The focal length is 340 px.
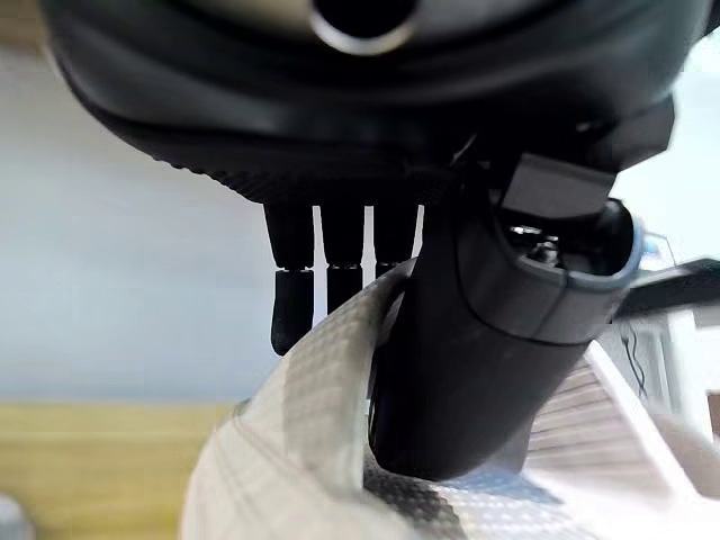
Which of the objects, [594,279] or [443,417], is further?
[443,417]

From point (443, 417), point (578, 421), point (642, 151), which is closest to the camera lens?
point (642, 151)

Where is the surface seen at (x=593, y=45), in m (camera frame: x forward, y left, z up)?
(0.040, -0.026, 0.028)

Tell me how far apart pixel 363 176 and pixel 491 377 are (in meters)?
0.045

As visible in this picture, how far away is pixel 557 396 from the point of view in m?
0.097

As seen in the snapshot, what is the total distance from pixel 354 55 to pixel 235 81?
17 millimetres

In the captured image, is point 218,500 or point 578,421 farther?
point 578,421

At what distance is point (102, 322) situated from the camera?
44.8cm

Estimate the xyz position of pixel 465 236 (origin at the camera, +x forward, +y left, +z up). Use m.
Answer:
(0.056, -0.015, 0.008)

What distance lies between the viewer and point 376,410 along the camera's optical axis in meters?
0.091

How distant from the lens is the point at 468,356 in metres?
0.062

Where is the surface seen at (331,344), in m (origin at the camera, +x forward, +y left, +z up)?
(0.072, 0.009, -0.013)

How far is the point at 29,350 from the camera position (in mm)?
411

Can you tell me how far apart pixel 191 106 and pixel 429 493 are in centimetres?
9.4

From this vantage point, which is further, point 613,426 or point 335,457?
point 613,426

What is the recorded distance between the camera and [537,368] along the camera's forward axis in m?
0.061

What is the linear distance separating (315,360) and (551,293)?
47 mm

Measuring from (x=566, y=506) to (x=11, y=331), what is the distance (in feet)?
1.916

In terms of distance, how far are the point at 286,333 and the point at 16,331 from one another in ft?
1.579

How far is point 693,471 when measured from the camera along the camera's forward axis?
0.407 ft

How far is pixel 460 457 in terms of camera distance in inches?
3.16

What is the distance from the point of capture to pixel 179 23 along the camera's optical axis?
0.041m

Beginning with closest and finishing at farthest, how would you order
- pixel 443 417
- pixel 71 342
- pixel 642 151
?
pixel 642 151, pixel 443 417, pixel 71 342
